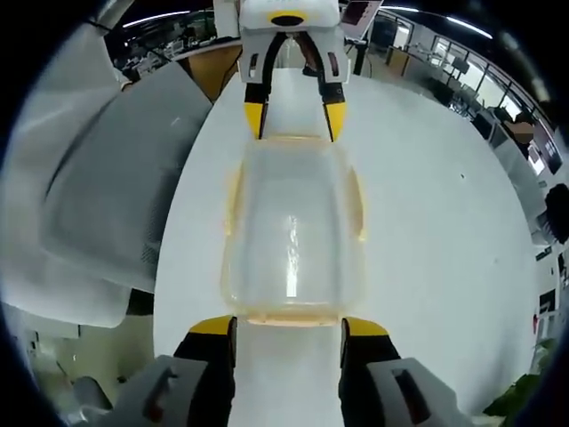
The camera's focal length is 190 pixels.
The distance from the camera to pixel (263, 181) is 255 mm.
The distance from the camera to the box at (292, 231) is 221 mm.
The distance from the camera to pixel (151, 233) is 230 mm.
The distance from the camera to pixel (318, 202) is 239 mm.
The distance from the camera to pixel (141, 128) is 212 mm.
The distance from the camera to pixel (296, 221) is 226 mm.
